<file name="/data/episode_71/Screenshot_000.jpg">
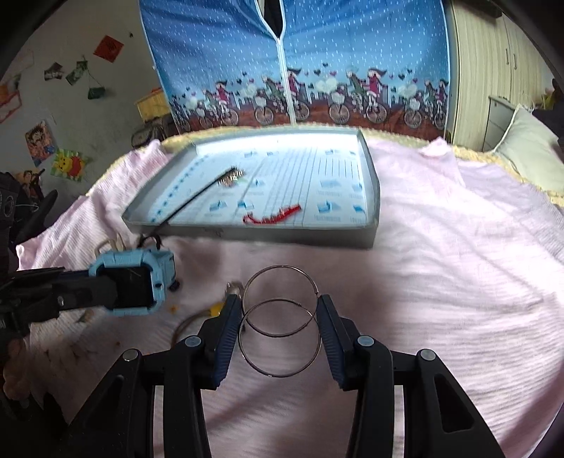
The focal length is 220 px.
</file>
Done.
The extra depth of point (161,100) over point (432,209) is 0.914 meters.
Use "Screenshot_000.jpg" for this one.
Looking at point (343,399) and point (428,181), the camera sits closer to point (343,399).
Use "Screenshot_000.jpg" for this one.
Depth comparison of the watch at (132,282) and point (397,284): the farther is point (397,284).
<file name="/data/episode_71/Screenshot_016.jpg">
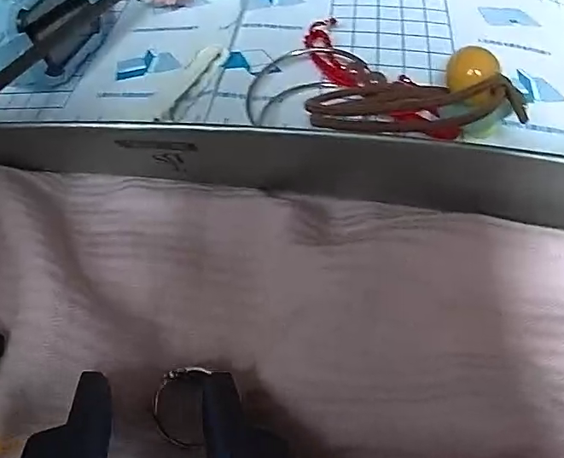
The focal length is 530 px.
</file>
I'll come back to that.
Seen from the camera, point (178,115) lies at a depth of 0.176 meters.
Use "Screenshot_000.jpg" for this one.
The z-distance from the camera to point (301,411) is 0.106 meters.
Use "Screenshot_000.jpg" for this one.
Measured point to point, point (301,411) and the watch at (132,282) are 0.128 meters apart.
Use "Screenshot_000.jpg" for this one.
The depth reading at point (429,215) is 0.204 meters.
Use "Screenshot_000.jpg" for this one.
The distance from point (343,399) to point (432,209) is 0.224 meters.
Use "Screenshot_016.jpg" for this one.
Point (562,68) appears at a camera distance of 0.178 meters.
